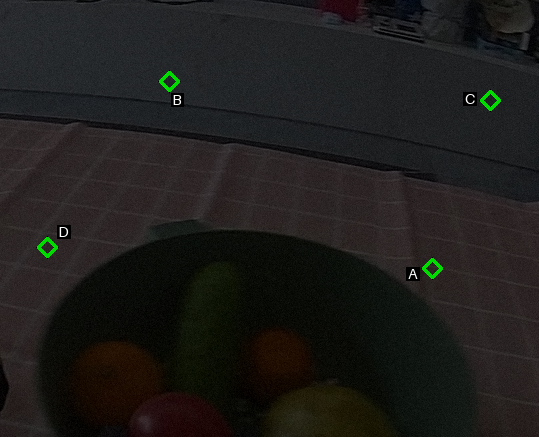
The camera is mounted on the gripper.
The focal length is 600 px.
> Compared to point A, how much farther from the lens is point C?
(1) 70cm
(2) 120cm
(2) 120cm
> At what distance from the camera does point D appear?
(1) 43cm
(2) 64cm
(1) 43cm
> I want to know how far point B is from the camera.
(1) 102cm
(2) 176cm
(2) 176cm
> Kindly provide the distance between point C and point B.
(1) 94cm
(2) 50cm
(1) 94cm
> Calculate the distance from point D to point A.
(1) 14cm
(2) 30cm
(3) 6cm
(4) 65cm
(2) 30cm
